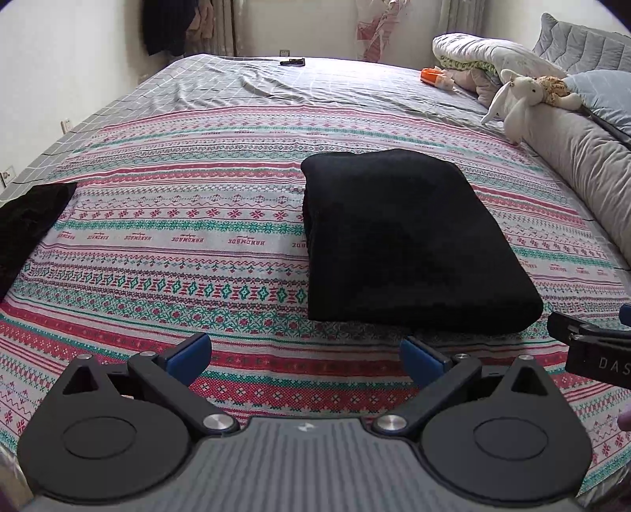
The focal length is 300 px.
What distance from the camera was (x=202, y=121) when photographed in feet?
1.872

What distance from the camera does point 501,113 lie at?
61.5 centimetres

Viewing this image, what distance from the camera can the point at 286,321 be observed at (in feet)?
0.822

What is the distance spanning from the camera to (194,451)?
50 millimetres

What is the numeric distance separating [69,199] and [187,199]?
25.1 centimetres

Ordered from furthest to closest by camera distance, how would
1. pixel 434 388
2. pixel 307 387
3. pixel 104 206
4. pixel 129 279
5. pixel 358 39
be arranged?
pixel 358 39, pixel 104 206, pixel 129 279, pixel 307 387, pixel 434 388

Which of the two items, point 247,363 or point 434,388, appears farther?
point 247,363

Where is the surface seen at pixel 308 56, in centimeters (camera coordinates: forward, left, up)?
(195.4, -0.8, 177.3)

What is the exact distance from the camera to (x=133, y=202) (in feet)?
1.200

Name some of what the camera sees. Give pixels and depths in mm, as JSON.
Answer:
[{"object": "black pants", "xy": [406, 240], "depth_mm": 232}, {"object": "patterned bedspread", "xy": [178, 244], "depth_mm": 309}]

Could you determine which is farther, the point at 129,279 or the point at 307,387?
the point at 129,279

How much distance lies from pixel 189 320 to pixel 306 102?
2.042 feet

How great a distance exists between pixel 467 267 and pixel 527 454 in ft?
0.696

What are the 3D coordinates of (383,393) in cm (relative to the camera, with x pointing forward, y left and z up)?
(21.0, -5.9, -9.6)

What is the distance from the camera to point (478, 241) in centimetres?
25.0

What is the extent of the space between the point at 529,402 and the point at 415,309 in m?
0.149

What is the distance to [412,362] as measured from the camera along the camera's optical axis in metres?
0.122

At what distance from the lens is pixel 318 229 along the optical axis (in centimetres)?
23.0
